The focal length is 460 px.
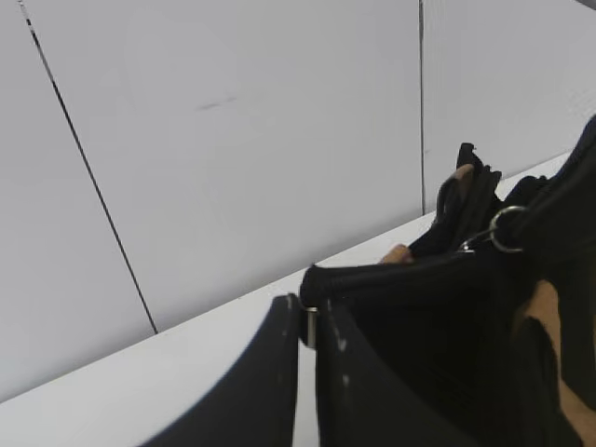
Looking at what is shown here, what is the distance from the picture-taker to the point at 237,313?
507mm

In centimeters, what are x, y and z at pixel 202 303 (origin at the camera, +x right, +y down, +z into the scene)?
(-11.0, 10.9, 52.8)

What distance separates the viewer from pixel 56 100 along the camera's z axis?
1.226ft

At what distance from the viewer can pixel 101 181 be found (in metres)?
0.417

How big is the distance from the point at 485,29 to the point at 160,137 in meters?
0.394

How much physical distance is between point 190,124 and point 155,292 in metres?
0.187

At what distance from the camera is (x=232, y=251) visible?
518 mm

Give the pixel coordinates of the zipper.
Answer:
[372, 280]

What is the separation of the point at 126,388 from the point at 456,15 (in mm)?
521

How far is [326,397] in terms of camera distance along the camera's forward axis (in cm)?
8.9

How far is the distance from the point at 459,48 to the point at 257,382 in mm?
545

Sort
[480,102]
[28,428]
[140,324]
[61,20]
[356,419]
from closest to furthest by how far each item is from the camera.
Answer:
[356,419] → [61,20] → [28,428] → [140,324] → [480,102]

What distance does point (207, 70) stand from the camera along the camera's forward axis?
0.419 meters

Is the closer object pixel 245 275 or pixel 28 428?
pixel 28 428

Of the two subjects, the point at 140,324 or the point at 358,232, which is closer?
the point at 140,324

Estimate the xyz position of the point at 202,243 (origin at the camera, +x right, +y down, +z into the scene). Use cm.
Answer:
(-10.3, 3.8, 49.5)

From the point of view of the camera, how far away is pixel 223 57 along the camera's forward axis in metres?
0.421

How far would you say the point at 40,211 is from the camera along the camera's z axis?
1.326ft
